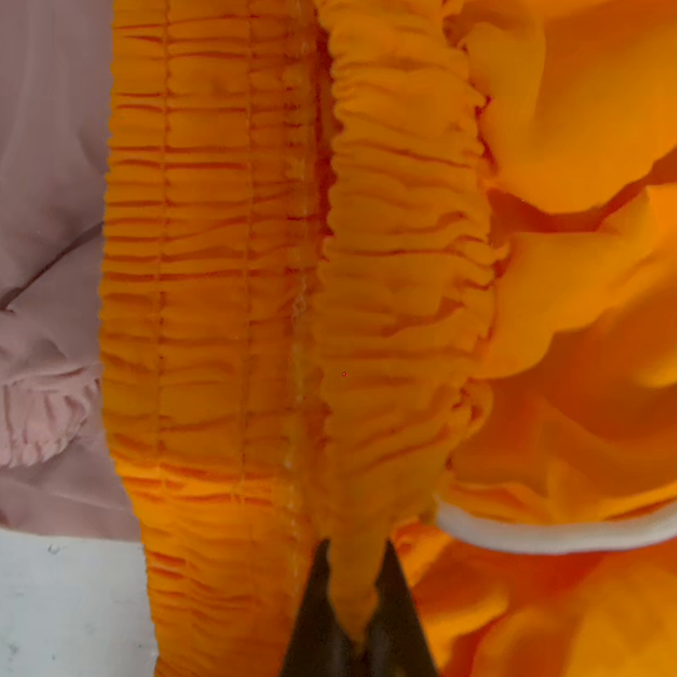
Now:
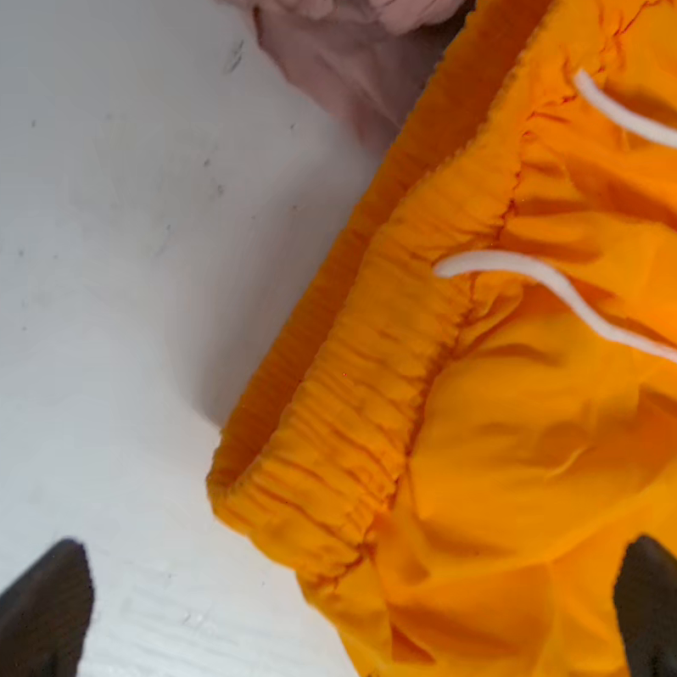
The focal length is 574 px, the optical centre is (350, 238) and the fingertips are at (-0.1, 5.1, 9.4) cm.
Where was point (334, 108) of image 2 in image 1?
[65, 526]
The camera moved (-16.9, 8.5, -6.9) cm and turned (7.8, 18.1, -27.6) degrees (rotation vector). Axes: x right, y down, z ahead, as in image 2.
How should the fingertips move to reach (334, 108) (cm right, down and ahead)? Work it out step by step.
In image 1: (65, 526)
Lens distortion: small
Corrected for the turn = (65, 526) rotated by (-7.8, -18.1, 27.6) degrees = (-430, 448)
Shift in x = -430 - 334 = -764 px
Pixels from centre = -430 - 350 = -780 px
Depth = (focal length · move right - pixels from centre · move ahead) / shift = (574 · (-16.9) - (-780) · (-6.9)) / (-764) = (-9700.6 - 5382) / (-764) = -15082.6 / (-764) = 19.7 cm
Right of the camera ≈ -0.5 cm
Down from the camera ≈ -4.2 cm
Offset = (right, down, depth) - fingertips = (-0.5, -4.2, 19.7) - (-0.1, 5.1, 9.4) = (-0.4, -9.3, 10.3) cm
Between the fingers? no
